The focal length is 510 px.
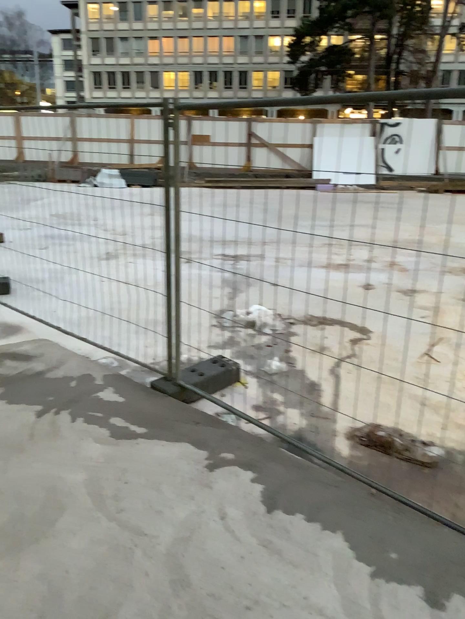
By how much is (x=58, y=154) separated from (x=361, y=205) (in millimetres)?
2641

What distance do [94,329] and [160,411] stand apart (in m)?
1.25

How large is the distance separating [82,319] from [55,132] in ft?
4.84

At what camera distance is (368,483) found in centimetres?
248

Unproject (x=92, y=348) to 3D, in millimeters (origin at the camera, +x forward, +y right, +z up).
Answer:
(4277, -1161, -379)

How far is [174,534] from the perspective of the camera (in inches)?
84.0

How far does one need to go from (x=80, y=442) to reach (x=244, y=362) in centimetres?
156

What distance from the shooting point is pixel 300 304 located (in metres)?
2.64

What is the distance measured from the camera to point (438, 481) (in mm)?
2736

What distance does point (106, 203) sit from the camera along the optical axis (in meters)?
3.72

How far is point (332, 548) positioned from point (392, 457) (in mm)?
1027

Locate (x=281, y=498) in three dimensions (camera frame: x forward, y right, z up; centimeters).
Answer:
(237, 23, -90)

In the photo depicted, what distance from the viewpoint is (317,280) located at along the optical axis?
2529 millimetres

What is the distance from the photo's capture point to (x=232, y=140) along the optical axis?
2809 millimetres

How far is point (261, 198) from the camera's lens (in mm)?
2691

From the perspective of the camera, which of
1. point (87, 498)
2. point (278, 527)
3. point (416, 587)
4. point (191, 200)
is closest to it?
point (416, 587)

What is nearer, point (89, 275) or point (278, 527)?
point (278, 527)

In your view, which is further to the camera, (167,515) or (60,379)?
(60,379)

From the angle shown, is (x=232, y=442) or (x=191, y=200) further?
(x=191, y=200)

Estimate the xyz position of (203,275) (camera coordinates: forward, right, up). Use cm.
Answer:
(318, -17, 17)

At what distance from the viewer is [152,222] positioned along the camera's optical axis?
343 centimetres

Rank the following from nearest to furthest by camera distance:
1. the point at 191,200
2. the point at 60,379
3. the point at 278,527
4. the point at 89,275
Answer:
the point at 278,527, the point at 191,200, the point at 60,379, the point at 89,275

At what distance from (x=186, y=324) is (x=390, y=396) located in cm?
152
